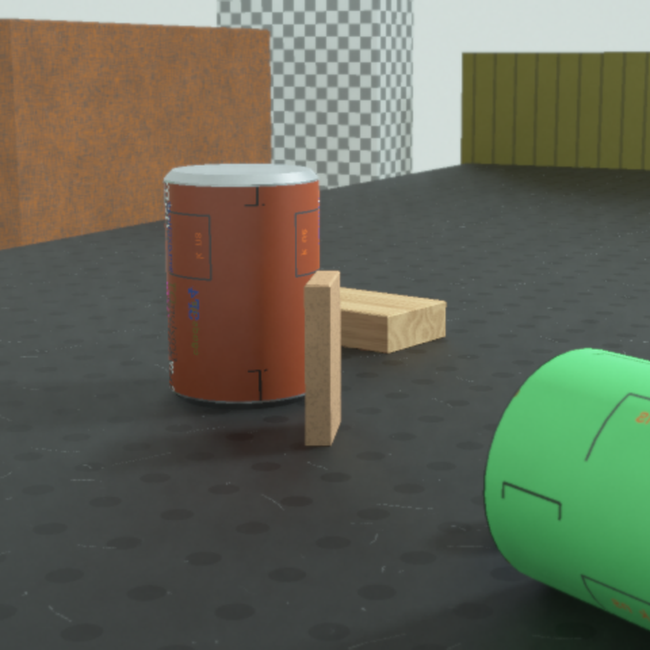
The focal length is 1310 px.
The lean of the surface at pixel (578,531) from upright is 4 deg.
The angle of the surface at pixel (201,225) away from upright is 0 deg.
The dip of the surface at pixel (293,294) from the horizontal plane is 90 deg.
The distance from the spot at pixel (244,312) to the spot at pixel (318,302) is 0.070 m.
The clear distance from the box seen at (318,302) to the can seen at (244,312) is 0.030 m.
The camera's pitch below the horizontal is 11 deg.
